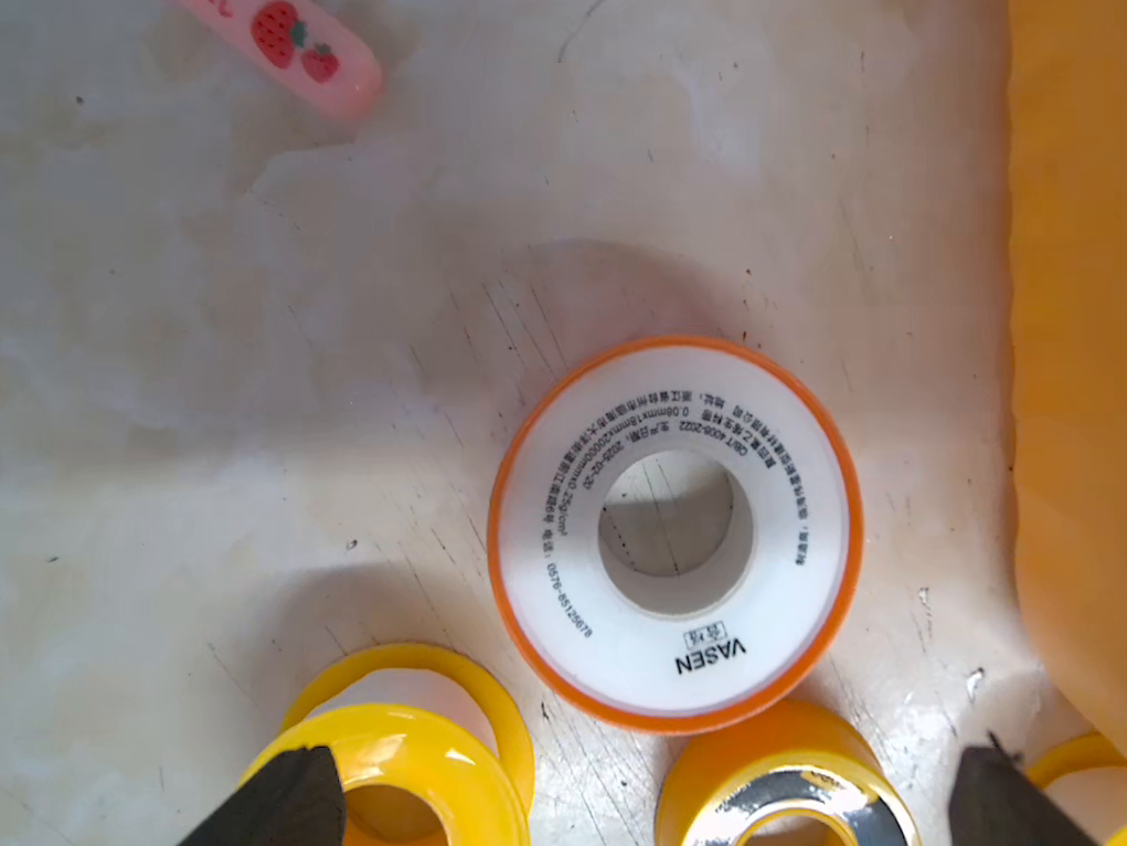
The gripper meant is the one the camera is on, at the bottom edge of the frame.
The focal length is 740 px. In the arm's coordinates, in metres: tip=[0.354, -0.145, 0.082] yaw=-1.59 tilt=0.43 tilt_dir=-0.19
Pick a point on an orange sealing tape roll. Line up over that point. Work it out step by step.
Orange sealing tape roll: at (673, 532)
Going straight down, the gripper lands at: (607, 656)
Error right in the picture ≈ 0.016 m
Error up in the picture ≈ 0.016 m
Picture right, in the arm's axes = (cos(yaw), sin(yaw)) = (cos(-1.59), sin(-1.59)) = (-0.019, -1.000)
Picture up, in the arm's axes = (-sin(yaw), cos(yaw)) = (1.000, -0.019)
Move = error right * picture right + error up * picture up = 0.016 * (-0.019, -1.000) + 0.016 * (1.000, -0.019) = (0.016, -0.016) m
Target = tip + move = (0.354, -0.145) + (0.016, -0.016) = (0.370, -0.161) m
Distance to move = sqrt(0.016^2 + (-0.016)^2) = 0.023 m
Lined up before moving (within 0.02 m)? 0.023 >= 0.02, so no
